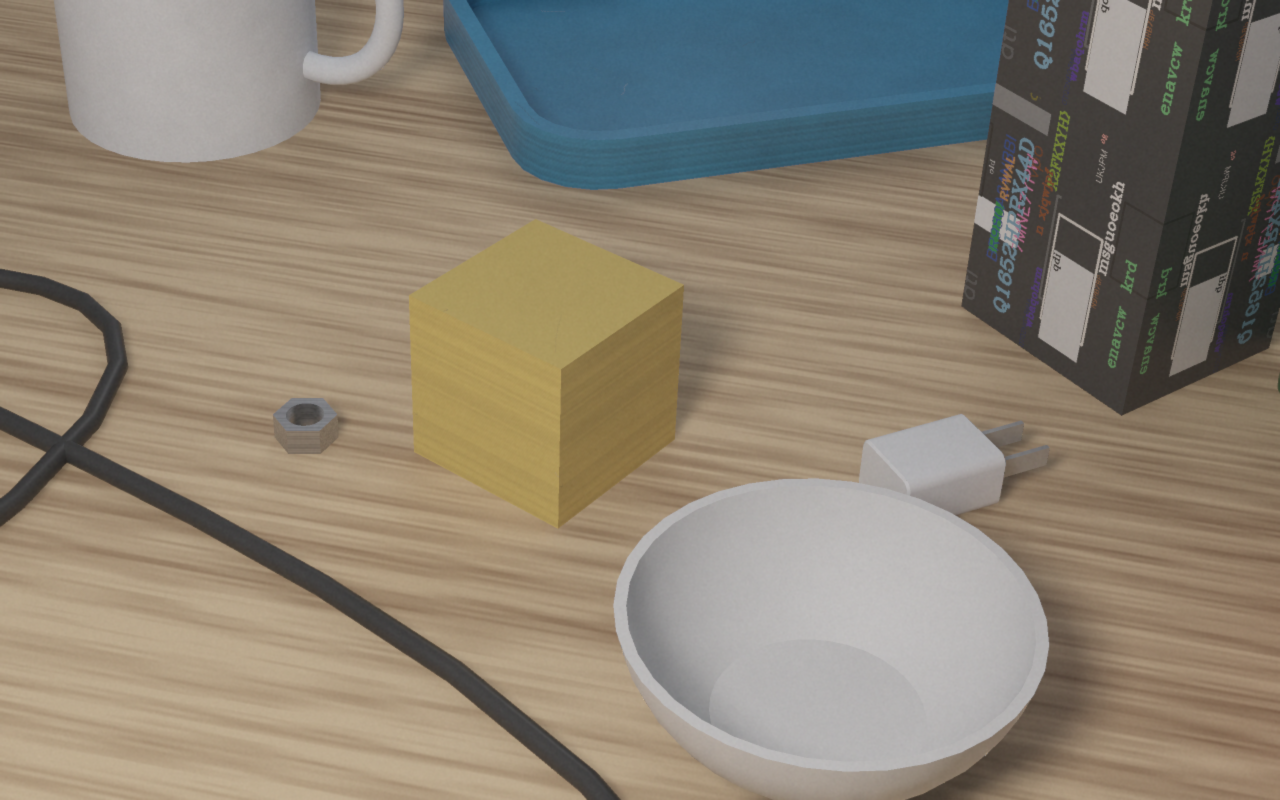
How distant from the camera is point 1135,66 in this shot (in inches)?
22.42

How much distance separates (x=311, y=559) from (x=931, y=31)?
39.2 centimetres

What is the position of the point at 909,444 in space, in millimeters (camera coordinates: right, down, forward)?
(76, 12, 575)

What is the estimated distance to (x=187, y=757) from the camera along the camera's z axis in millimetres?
492

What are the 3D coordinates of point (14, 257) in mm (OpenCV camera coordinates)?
(-204, -47, 669)

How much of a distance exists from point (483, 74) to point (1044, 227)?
0.24m

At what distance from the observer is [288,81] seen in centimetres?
72.8

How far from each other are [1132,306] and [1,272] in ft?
1.15

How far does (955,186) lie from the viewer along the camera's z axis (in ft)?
2.40

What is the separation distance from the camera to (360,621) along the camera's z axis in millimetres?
529

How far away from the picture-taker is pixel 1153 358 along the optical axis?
61.3cm

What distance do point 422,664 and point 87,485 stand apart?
4.83 inches

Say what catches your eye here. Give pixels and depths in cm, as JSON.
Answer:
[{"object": "plug", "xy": [948, 462], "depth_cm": 56.8}, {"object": "block", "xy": [545, 369], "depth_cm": 53.9}]

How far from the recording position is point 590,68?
2.583 ft

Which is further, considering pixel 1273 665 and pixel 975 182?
pixel 975 182

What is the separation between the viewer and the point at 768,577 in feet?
1.74

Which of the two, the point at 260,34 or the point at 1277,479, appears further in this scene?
the point at 260,34

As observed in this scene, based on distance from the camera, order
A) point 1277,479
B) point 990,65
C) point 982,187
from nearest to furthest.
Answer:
point 1277,479, point 982,187, point 990,65
